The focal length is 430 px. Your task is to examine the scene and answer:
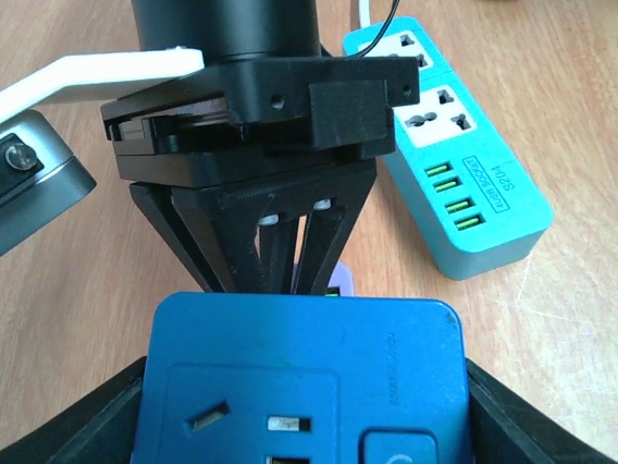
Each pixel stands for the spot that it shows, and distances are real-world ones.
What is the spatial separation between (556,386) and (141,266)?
0.213 m

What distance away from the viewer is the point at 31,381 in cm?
21.3

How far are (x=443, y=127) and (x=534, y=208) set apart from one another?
60 mm

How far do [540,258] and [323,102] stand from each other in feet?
0.543

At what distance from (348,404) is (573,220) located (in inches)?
7.66

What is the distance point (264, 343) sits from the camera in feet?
0.273

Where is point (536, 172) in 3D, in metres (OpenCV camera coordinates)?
(0.126, -0.033, 0.235)

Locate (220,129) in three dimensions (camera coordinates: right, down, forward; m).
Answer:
(-0.024, -0.028, 0.117)

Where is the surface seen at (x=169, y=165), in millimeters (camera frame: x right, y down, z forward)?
(-38, -18, 115)

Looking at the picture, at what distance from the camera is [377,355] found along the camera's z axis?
82mm

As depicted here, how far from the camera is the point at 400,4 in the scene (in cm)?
31.3

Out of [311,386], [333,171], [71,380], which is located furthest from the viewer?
[71,380]

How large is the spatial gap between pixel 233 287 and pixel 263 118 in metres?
0.058

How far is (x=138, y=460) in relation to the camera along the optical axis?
7.5 cm

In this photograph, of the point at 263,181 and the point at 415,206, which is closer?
the point at 263,181

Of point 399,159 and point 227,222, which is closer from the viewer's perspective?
point 227,222

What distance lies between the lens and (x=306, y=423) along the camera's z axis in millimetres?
80

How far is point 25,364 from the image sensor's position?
21.7cm

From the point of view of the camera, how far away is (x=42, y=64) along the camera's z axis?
33.1 cm

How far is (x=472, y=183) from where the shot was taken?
20.1 centimetres

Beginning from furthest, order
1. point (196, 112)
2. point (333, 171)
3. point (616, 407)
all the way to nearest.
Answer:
point (616, 407) → point (333, 171) → point (196, 112)

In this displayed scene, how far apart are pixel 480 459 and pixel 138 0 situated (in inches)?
5.36

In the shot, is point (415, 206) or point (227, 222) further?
point (415, 206)
